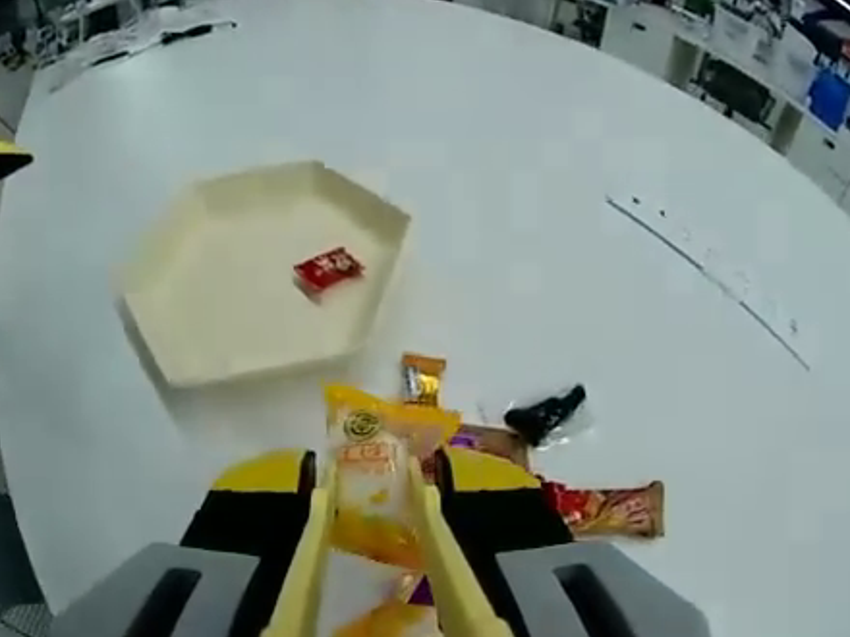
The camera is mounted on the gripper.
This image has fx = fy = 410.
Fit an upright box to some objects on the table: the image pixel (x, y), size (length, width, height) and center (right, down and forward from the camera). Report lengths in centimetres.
- red snack packet: [315, 275], [4.2, 2.7, 1.8], [-6.9, -3.1, 28.3] cm

